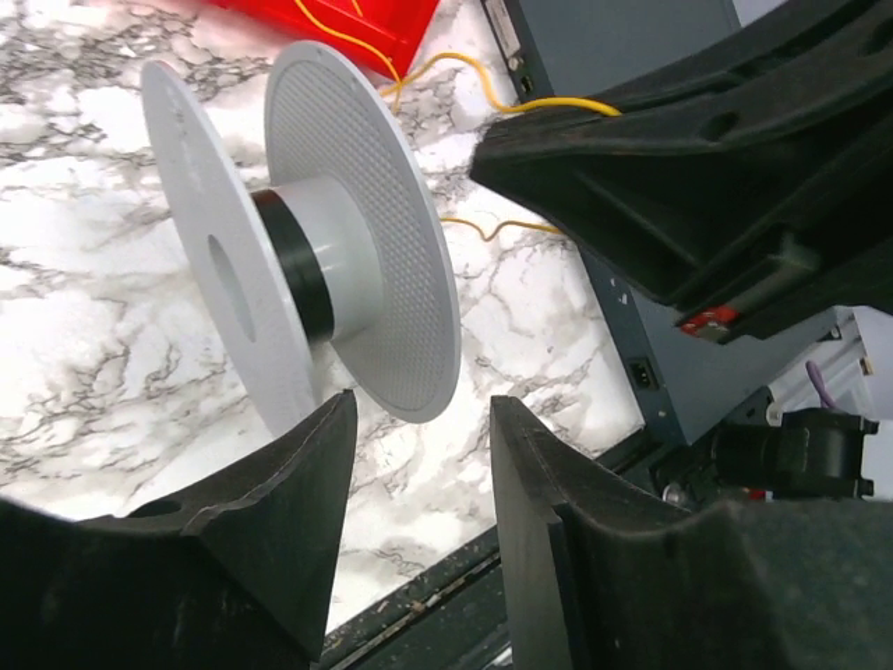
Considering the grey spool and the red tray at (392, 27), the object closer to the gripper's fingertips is the grey spool.
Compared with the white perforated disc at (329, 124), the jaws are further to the right in the image.
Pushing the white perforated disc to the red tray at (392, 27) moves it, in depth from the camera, farther
